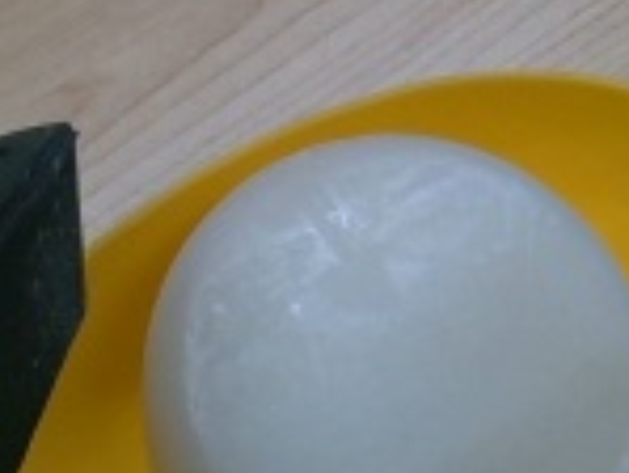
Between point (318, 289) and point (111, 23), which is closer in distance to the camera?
point (318, 289)

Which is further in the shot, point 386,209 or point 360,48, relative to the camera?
point 360,48

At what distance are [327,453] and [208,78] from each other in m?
0.12

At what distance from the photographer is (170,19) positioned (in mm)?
208

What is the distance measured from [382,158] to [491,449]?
4.0 centimetres

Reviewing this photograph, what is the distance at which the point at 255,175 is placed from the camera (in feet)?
0.41

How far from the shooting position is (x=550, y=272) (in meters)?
0.12

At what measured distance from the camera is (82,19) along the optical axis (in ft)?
0.68

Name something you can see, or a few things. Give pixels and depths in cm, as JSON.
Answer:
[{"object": "glossy white ball", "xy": [407, 390], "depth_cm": 10.8}]

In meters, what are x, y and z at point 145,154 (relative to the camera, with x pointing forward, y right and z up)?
(0.193, -0.036, 0.018)

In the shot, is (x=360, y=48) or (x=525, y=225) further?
(x=360, y=48)

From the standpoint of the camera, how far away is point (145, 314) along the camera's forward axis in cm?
13.2

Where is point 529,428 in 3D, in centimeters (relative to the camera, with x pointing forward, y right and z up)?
(10.8, 2.4, -2.1)

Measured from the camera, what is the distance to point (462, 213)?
11.8 centimetres

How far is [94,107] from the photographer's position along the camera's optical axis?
197mm

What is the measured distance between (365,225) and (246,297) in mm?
17

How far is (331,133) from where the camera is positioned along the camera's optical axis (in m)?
0.14

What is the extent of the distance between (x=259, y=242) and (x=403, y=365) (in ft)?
0.08
